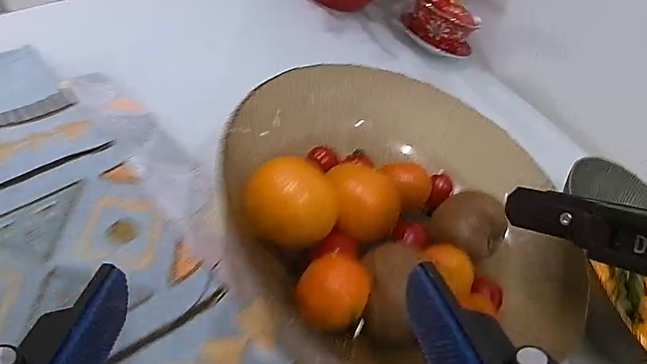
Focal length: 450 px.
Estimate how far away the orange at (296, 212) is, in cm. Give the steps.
Actual span ≈ 5.5 cm
Endpoints: (261, 165), (318, 241)
Span in pixels = √((318 - 261)² + (241 - 165)²) = 95 px
Depth = focal length · actual span / span in pixels = 450 · 5.5 / 95 = 26.1 cm
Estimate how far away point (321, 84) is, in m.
0.336
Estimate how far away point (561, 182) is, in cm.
45.5
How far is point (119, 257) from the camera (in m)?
0.241
